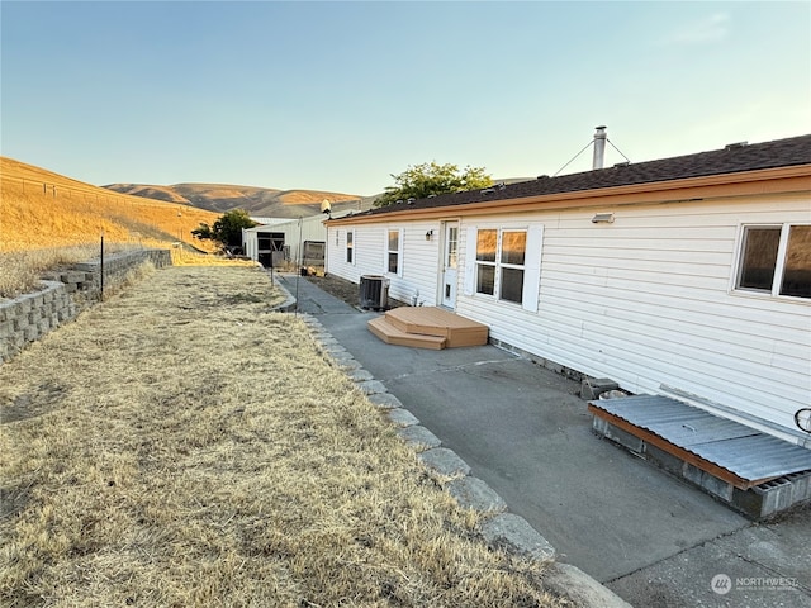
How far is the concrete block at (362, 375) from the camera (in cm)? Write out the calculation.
Endpoints: (349, 377), (370, 373)
True span ≈ 26.6 cm
Span in the image = √((370 − 349)² + (377 − 373)²) = 21 px
Focal length ≈ 400 px
Distance = focal length × true span ÷ span in the image = 400 × 26.6 ÷ 21 = 506.7 cm
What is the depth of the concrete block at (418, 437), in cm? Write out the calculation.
Endpoints: (399, 428), (441, 444)
True span ≈ 37.3 cm
Span in the image = √((441 − 399)² + (444 − 428)²) = 45 px
Distance = focal length × true span ÷ span in the image = 400 × 37.3 ÷ 45 = 331.6 cm
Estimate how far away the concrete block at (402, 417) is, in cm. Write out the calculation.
Endpoints: (389, 410), (417, 424)
True span ≈ 29.0 cm
Span in the image = √((417 − 389)² + (424 − 410)²) = 31 px
Distance = focal length × true span ÷ span in the image = 400 × 29.0 ÷ 31 = 374.2 cm
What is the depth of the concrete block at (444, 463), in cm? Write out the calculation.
Endpoints: (425, 450), (468, 474)
True span ≈ 36.7 cm
Span in the image = √((468 − 425)² + (474 − 450)²) = 49 px
Distance = focal length × true span ÷ span in the image = 400 × 36.7 ÷ 49 = 299.6 cm
